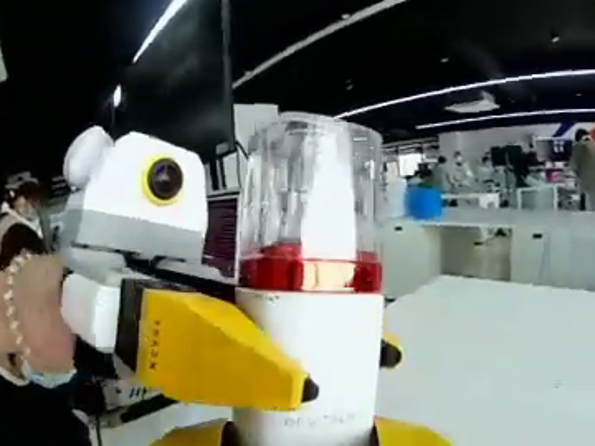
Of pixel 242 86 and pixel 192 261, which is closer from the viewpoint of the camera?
pixel 192 261

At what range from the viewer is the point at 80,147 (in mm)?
165

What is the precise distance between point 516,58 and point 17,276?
4583mm

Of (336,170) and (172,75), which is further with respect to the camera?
(172,75)

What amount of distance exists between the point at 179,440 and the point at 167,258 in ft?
0.363

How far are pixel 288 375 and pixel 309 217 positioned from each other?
37 mm

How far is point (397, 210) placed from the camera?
2973 millimetres

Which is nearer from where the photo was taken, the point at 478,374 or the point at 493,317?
the point at 478,374

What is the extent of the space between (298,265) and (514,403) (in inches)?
21.53

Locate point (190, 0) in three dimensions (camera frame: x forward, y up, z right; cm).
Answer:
(54.7, 43.3, -20.2)

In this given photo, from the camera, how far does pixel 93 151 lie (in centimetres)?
16.8

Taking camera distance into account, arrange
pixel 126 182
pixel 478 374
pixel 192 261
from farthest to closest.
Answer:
pixel 478 374 > pixel 192 261 > pixel 126 182

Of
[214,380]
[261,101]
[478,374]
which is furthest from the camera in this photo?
[261,101]

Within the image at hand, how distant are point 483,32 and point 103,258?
3.855 m

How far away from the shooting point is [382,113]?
17.533 feet

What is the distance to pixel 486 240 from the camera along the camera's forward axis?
3960mm

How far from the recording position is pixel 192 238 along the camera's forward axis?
187 millimetres

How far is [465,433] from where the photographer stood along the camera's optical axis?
383mm

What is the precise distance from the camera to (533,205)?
275.0cm

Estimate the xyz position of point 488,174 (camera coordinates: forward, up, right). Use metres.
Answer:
(4.362, 0.757, 2.669)

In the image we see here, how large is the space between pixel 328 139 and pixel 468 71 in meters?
4.730

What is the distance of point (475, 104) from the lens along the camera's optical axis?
15.865ft

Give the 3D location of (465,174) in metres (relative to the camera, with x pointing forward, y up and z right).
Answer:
(4.613, 0.763, 2.413)
